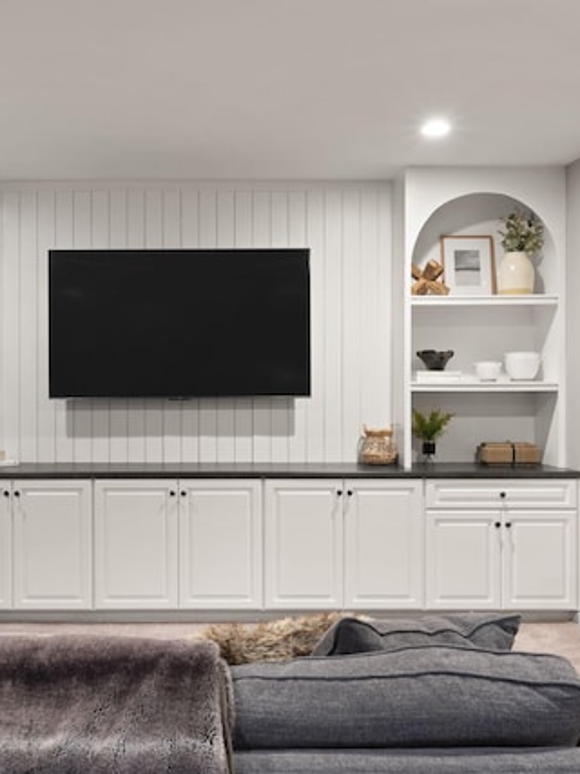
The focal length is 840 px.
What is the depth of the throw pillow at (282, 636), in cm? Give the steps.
Edge pixels: (202, 634), (344, 617)
Physical span ≈ 27.7 cm
Span in the image = √((344 - 202)² + (634 - 617)²) = 143 px
Depth = focal length · physical span / span in the image = 840 · 27.7 / 143 = 162.7 cm
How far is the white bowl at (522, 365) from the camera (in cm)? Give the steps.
Edge pixels: (503, 365), (540, 365)
Physical span ≈ 21.7 cm
Span in the image = 540 - 503 = 37 px
Depth = focal length · physical span / span in the image = 840 · 21.7 / 37 = 492.6 cm
